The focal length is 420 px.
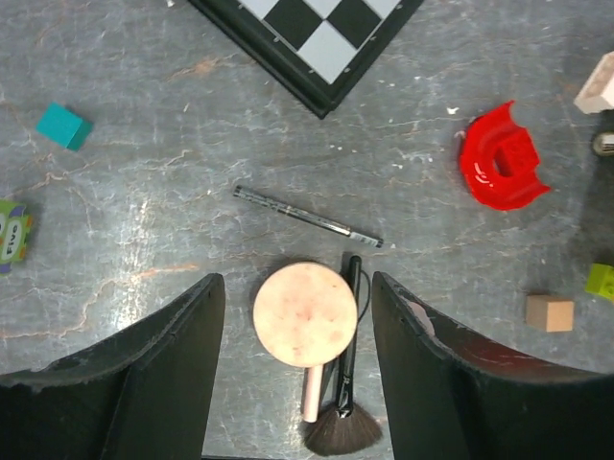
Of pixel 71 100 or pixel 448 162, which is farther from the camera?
pixel 448 162

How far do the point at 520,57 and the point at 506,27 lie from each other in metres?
0.033

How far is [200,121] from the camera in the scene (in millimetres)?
346

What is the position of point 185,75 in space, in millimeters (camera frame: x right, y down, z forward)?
(-101, -128, 341)

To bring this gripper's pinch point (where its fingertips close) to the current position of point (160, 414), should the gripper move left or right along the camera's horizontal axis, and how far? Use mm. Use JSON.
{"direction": "left", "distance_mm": 25}

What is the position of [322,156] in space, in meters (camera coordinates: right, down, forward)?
(0.014, -0.065, 0.371)

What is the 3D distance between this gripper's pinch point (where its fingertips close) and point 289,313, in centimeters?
21.1

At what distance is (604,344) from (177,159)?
0.484 m

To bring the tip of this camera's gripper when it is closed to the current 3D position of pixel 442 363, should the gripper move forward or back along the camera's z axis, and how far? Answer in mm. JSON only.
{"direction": "back", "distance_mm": 74}

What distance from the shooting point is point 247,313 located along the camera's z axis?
36.4 centimetres

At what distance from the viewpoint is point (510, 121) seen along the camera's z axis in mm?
400

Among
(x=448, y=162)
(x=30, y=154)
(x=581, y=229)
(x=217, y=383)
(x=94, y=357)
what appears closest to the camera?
(x=94, y=357)

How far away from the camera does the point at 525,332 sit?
429mm

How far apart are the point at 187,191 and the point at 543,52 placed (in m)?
0.373

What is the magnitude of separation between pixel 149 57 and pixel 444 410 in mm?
348

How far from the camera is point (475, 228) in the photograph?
1.341ft

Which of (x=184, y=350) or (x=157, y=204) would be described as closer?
(x=184, y=350)

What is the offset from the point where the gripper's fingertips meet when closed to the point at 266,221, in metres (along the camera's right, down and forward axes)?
(-0.032, -0.026, 0.214)

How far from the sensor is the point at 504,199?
399 mm

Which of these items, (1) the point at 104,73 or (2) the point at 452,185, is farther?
(2) the point at 452,185

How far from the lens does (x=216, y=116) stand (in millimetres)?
349

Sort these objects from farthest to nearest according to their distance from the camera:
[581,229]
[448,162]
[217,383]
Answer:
1. [581,229]
2. [448,162]
3. [217,383]

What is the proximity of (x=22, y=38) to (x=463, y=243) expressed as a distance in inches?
16.38

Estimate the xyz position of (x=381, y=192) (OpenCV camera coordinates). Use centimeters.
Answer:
(6.9, -3.5, 38.5)

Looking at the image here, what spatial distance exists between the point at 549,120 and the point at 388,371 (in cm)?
40.2

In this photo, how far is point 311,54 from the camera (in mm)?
325

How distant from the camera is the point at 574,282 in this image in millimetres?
439
